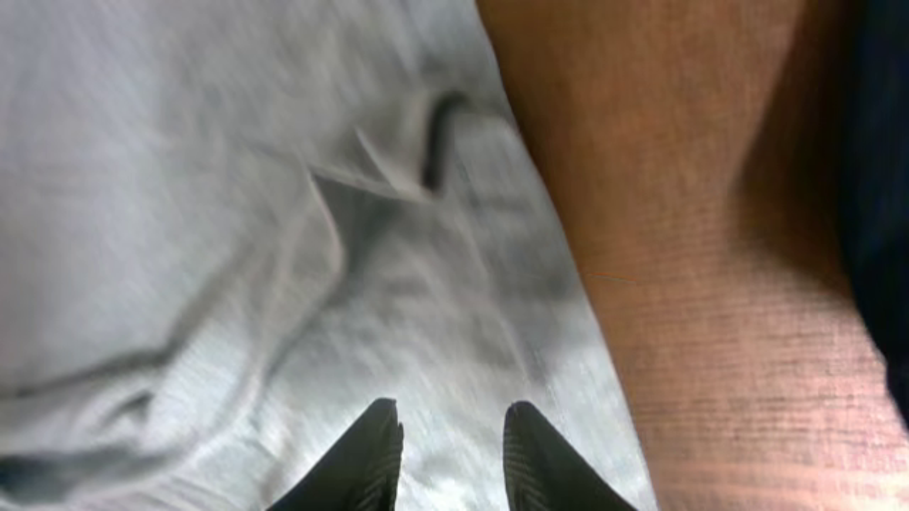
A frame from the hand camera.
The horizontal and vertical correction to target the cloth at [257, 281] is 62 millimetres to the left and 2 millimetres up.
For the fingertips to be even with the cloth at [257, 281], the arm must advance 57 millimetres.
